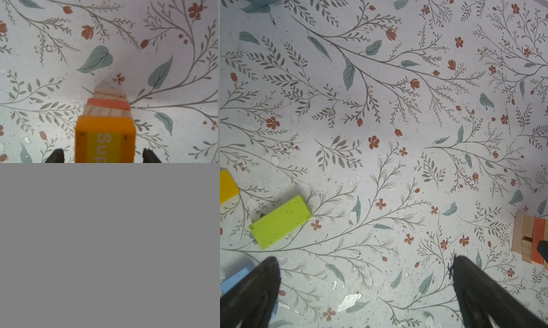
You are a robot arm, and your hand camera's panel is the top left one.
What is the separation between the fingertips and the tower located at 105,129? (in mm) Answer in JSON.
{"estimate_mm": 40}
